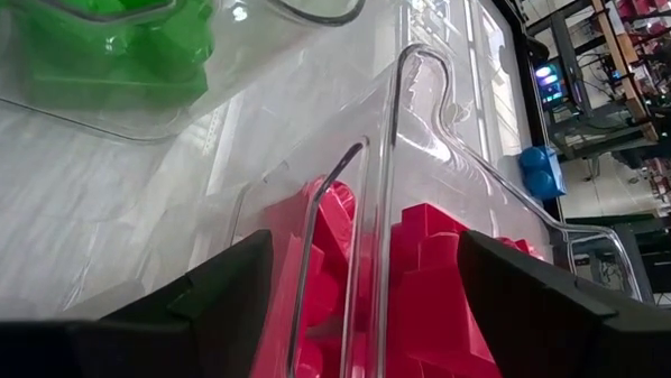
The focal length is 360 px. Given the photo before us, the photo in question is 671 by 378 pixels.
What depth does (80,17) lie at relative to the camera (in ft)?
0.282

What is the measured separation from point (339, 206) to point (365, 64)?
0.570 feet

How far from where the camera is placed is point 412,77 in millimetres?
348

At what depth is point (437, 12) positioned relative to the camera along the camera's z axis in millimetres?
450

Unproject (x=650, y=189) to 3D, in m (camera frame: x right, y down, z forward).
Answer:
(3.281, 0.000, 3.766)

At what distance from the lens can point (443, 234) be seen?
0.590 ft

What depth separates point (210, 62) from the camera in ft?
0.557

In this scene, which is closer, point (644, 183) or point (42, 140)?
point (42, 140)

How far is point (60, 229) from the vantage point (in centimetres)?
13.0

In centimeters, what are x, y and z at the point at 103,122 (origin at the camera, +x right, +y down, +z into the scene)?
(-9.8, -2.8, 15.0)

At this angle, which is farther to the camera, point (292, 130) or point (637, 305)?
point (292, 130)

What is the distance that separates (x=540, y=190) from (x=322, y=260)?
0.409 meters

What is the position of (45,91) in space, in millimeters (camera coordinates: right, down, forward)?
(-104, -35, 128)

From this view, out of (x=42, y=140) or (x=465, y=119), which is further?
(x=465, y=119)

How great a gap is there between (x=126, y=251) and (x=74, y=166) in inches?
1.52

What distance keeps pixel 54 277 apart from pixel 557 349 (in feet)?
0.500

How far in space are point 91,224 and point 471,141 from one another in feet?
1.223

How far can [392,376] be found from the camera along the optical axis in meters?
0.166

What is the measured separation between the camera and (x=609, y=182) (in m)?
4.018

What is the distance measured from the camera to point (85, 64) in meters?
0.124

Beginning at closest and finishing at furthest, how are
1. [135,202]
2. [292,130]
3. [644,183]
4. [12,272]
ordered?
[12,272] → [135,202] → [292,130] → [644,183]

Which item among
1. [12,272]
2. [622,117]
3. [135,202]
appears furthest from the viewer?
[622,117]
